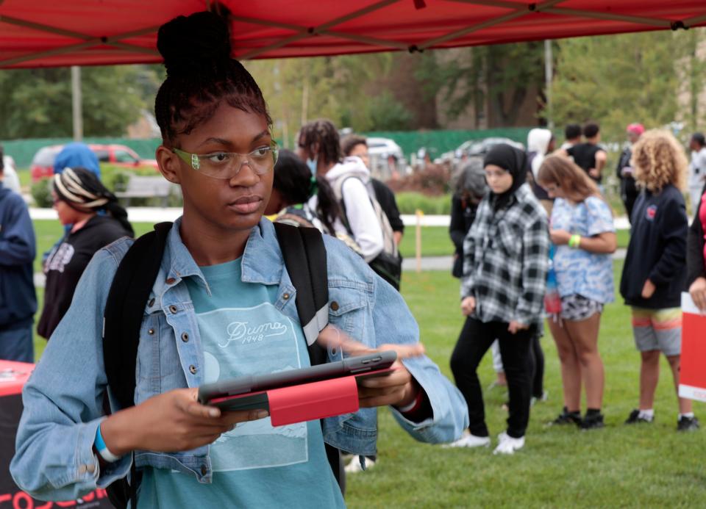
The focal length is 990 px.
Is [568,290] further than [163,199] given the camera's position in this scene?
No

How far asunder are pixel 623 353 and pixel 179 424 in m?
9.58

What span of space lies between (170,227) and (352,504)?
449 cm

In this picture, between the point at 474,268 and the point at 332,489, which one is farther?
the point at 474,268

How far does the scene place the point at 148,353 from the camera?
217cm

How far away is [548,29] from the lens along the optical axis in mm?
3855

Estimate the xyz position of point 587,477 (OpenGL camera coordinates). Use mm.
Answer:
(1625, -1551, -6844)

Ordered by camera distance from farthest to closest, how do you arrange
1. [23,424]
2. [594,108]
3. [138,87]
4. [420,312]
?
[138,87], [594,108], [420,312], [23,424]

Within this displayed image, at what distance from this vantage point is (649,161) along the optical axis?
7797mm

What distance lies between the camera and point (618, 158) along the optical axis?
2423 cm

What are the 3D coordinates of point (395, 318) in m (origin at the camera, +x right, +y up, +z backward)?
(0.10, -0.15, -2.28)

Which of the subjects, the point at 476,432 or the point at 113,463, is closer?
the point at 113,463

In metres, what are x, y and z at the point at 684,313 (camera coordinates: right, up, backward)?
(2.05, -0.37, -6.09)

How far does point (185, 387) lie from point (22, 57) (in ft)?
7.51

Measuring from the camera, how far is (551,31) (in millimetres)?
3871

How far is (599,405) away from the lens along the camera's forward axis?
8156 millimetres

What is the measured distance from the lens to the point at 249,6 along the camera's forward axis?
345cm

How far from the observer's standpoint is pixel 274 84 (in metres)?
38.0

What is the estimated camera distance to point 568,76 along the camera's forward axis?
29234 millimetres

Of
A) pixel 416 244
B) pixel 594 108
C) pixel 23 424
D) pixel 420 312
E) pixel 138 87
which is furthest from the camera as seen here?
pixel 138 87

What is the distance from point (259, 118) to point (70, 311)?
60 centimetres

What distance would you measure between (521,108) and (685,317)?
56.1 meters

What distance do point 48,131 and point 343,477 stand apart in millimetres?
54516
